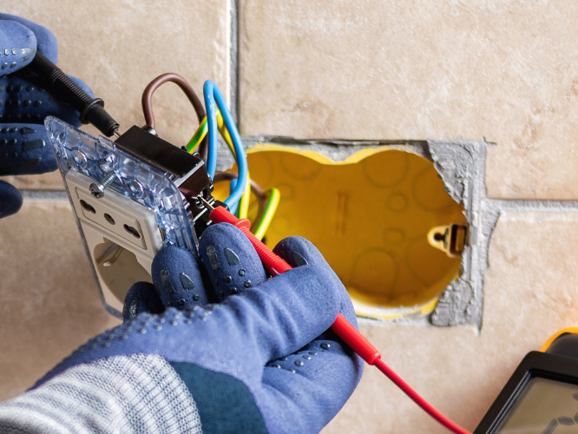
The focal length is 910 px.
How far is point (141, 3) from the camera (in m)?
0.370
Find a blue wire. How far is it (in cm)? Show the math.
Location: (237, 144)
Edges: (211, 80), (242, 210)
Span in the image = √((242 - 211)² + (210 - 80)²) = 134 px
Actual span ≈ 5.0 cm
Depth = focal length · actual span / span in the image = 910 · 5.0 / 134 = 34.0 cm
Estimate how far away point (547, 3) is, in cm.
34.7
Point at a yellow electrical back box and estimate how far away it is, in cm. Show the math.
Location: (367, 222)
Edges: (247, 153), (457, 272)
Span in the image = √((457 - 247)² + (272 - 153)²) = 241 px
Actual span ≈ 10.6 cm
Depth = focal length · actual span / span in the image = 910 · 10.6 / 241 = 40.0 cm
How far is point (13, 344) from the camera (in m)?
0.392
